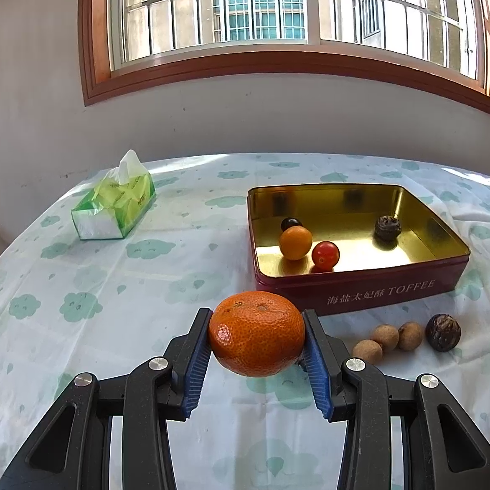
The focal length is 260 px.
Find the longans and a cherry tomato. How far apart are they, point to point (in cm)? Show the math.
Longans: pixel (384, 337), depth ≈ 17.4 cm
Cherry tomato: pixel (325, 255), depth ≈ 25.7 cm
Gap across the image ≈ 7.0 cm
Depth gap = 25.7 - 17.4 = 8.3 cm
Distance = √(gap across the image² + depth gap²) = √(7.0² + 8.3²) = 10.9 cm
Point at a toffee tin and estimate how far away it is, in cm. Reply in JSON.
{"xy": [376, 289], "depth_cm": 20.9}
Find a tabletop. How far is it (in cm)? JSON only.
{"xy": [46, 283], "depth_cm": 26.1}
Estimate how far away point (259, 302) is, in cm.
10.5
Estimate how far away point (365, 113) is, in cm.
62.9
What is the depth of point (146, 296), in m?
0.247
